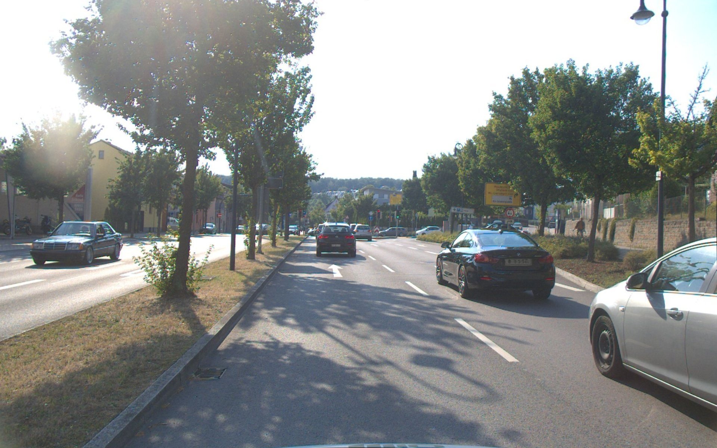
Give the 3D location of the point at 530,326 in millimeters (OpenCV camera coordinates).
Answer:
(2506, 1530, 9121)

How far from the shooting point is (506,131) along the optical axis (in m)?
31.0

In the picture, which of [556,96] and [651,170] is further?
[556,96]

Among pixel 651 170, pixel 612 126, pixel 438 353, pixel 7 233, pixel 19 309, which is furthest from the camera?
pixel 7 233

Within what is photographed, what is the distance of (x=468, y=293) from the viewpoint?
39.4ft

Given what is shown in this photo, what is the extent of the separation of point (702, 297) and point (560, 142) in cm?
1630

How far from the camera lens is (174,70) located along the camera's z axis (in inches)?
365

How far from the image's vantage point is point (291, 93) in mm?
19713

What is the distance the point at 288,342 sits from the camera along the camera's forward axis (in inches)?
302

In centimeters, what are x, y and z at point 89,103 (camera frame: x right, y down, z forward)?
(-373, -151, 817)

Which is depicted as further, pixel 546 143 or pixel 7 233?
pixel 7 233

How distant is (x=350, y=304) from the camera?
11.3 meters

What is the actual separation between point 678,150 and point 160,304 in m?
10.1

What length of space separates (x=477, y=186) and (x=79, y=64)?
34384mm

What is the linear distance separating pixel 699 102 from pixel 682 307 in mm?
8365

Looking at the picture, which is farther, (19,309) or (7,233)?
(7,233)

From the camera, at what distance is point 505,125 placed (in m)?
30.6

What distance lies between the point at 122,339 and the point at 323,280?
8.92 metres

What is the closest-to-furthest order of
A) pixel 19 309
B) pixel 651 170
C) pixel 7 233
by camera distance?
pixel 19 309 → pixel 651 170 → pixel 7 233

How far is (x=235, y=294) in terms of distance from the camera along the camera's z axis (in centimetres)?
1126

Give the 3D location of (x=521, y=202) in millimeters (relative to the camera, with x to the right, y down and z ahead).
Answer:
(10563, -1122, 40489)

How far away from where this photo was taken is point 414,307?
431 inches

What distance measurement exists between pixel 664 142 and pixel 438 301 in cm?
591
